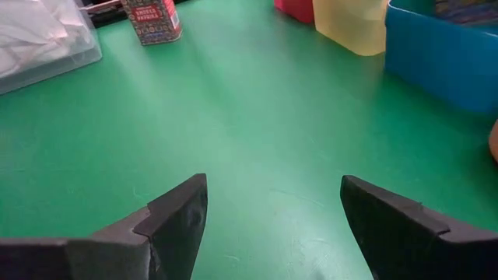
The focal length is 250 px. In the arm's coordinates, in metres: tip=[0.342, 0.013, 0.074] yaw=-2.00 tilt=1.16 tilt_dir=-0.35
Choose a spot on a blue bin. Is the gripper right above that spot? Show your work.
Blue bin: pixel (441, 54)
Going straight down, the gripper lands at: (289, 252)
Gap right in the image ~ 0.142 m
Gap up in the image ~ 0.134 m
Image right, in the arm's axes = (cos(yaw), sin(yaw)) = (cos(-2.00), sin(-2.00)) = (-0.416, -0.909)
Image up, in the arm's axes = (-sin(yaw), cos(yaw)) = (0.909, -0.416)
Move = gap right * image right + gap up * image up = 0.142 * (-0.416, -0.909) + 0.134 * (0.909, -0.416) = (0.063, -0.185) m
Target = tip + move = (0.342, 0.013) + (0.063, -0.185) = (0.405, -0.172) m
Distance to move = sqrt(0.063**2 + (-0.185)**2) = 0.195 m
Lined up (within 0.02 m)? 0.195 >= 0.02, so no
